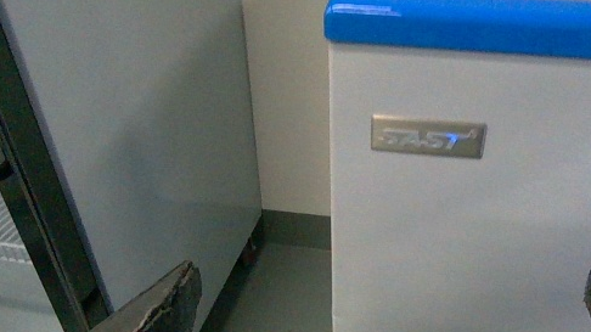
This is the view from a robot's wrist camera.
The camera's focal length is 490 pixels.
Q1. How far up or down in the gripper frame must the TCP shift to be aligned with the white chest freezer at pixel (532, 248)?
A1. 6in down.

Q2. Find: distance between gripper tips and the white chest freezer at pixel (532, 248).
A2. 11in.

